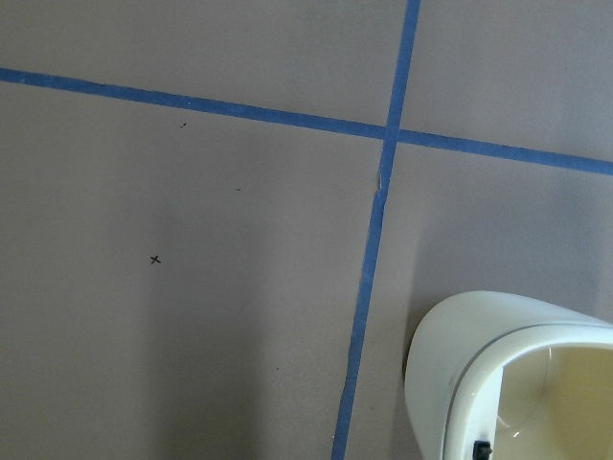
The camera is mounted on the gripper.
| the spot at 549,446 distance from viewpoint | 33 cm |
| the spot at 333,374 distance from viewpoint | 35 cm |
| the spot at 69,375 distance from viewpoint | 35 cm |
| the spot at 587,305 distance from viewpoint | 35 cm |
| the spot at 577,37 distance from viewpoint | 34 cm |
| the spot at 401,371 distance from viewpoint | 35 cm |
